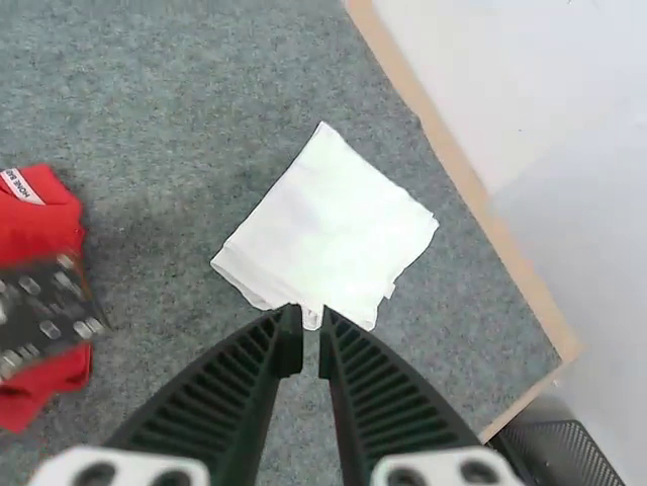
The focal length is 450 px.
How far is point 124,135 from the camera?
0.377 m

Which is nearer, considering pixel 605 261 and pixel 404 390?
pixel 404 390

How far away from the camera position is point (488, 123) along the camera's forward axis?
49.6cm

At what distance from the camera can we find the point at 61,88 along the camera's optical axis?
37.3 cm

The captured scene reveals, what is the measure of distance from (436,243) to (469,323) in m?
0.084

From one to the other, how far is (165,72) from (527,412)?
941 mm

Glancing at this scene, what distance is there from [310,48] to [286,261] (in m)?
0.252

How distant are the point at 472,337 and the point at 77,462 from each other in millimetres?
407

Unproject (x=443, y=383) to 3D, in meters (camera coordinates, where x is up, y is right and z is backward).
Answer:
(-0.124, 0.098, -0.406)

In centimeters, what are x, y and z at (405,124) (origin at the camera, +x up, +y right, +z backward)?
(13.1, 7.9, -50.0)

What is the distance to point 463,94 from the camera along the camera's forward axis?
0.506m

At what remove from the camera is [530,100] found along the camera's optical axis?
452 millimetres

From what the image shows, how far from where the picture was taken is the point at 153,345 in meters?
0.327

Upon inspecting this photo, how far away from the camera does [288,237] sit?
1.257ft

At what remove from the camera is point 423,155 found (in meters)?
0.494

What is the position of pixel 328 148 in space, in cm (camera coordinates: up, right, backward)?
(9.0, -0.5, -43.3)

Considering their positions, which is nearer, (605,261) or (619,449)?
(605,261)

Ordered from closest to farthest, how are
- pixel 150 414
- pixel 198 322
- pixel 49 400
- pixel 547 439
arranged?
pixel 150 414, pixel 49 400, pixel 198 322, pixel 547 439

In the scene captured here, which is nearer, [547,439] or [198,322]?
[198,322]

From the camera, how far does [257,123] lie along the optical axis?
428 mm

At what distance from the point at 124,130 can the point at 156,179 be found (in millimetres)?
51

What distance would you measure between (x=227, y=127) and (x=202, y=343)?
195mm

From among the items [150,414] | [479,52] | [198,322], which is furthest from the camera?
[479,52]
